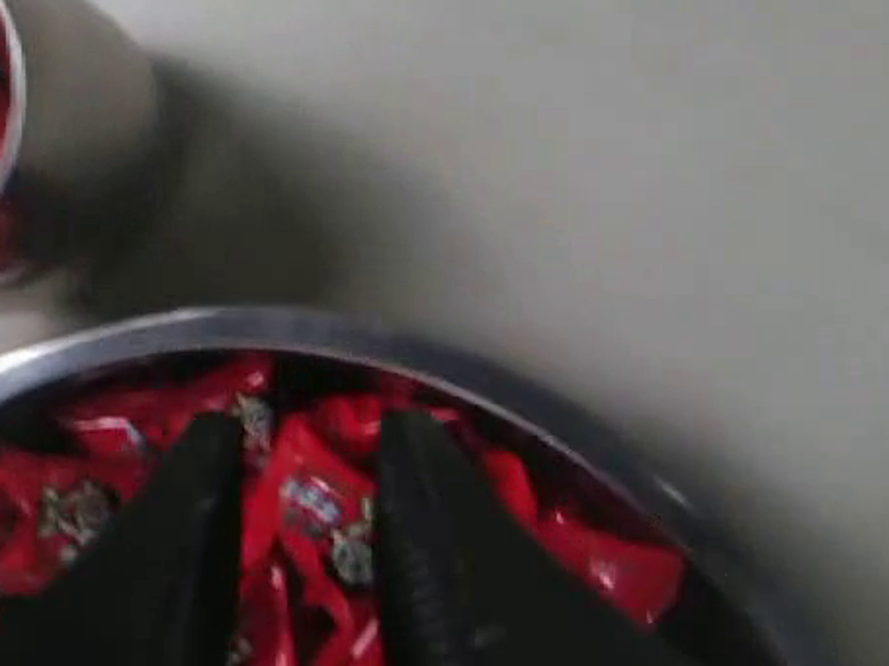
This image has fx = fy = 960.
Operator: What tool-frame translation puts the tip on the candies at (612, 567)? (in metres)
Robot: right by 0.05 m / down by 0.04 m / forward by 0.04 m
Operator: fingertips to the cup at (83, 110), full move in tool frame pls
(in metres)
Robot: left by 0.04 m / up by 0.03 m / forward by 0.06 m
